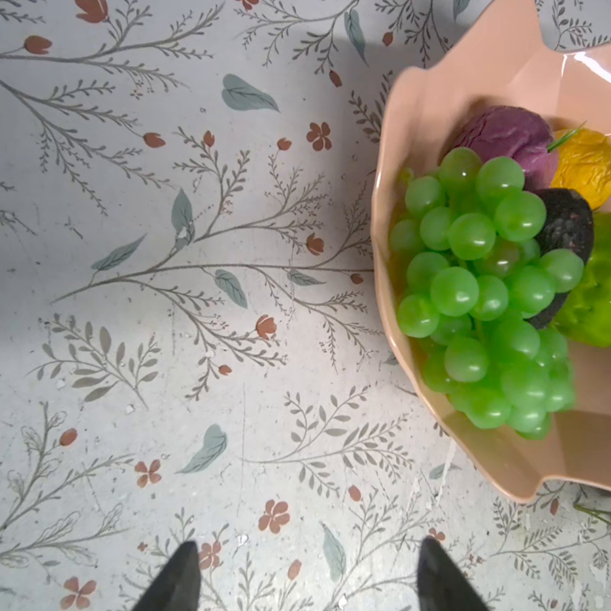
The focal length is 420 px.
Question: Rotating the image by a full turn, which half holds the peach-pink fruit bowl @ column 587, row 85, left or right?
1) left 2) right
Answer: 2) right

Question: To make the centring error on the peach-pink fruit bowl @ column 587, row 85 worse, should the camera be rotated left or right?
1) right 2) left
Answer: 2) left

